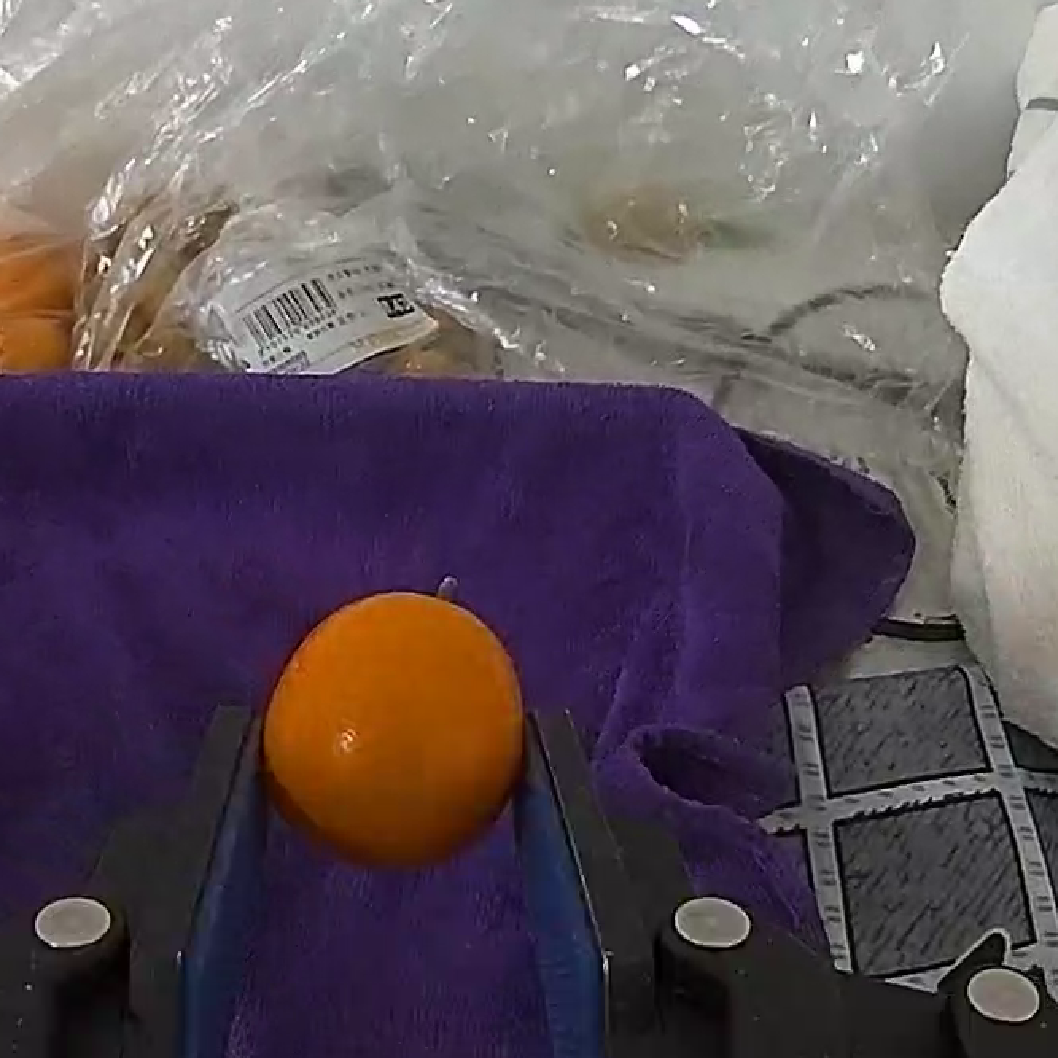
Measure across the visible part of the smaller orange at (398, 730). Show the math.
True size ≈ 3.1 cm
Opposite edges: (320, 840), (478, 619)
Size in the image = sqrt((478 - 320)^2 + (840 - 619)^2) = 272 px
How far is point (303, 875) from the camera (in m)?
0.174
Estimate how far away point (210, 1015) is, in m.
0.071
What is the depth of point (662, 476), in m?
0.208
